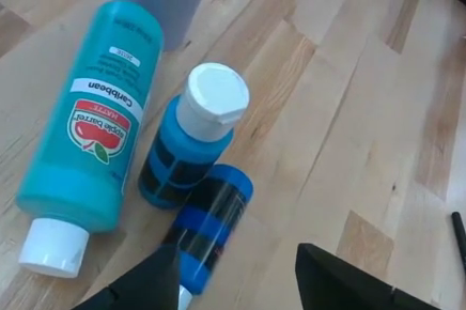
- point-to-point distance the white cap @ (x=56, y=243)–the big teal bottle @ (x=70, y=196): 2.2 cm.
- the white cap @ (x=56, y=243)_width: 2.6 cm.
- the small blue white-capped bottle @ (x=205, y=111) physical width: 3.2 cm.
